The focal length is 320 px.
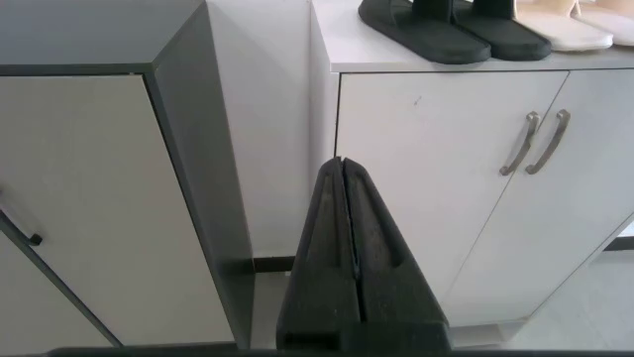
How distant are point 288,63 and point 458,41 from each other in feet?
0.99

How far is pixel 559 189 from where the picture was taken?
456 mm

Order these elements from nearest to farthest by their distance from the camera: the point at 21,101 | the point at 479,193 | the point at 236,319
the point at 21,101 < the point at 479,193 < the point at 236,319

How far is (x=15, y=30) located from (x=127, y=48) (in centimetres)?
14.5

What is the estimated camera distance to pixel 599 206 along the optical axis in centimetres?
49.1

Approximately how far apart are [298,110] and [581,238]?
21.40 inches

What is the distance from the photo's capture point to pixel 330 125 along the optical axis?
1.144ft

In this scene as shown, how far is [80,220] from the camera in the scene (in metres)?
0.41

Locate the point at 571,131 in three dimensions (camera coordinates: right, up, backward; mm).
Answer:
(304, 63, -383)

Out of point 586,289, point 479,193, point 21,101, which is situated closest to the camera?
point 21,101

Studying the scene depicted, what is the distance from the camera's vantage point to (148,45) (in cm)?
32.5

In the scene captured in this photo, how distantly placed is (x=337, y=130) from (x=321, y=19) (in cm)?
14.3

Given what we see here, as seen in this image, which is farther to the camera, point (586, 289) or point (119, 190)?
point (586, 289)

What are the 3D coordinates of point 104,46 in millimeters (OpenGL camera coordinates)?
(-213, 138, -321)

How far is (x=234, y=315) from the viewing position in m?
0.64

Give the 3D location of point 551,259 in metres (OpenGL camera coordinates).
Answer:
(0.431, -0.139, -0.590)

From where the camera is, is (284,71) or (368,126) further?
(284,71)

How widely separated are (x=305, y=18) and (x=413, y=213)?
13.27 inches

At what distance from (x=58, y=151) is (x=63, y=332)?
1.505 feet

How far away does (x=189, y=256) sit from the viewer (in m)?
0.48

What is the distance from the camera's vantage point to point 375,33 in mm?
358

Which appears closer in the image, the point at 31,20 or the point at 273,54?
the point at 31,20

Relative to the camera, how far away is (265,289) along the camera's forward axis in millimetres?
896
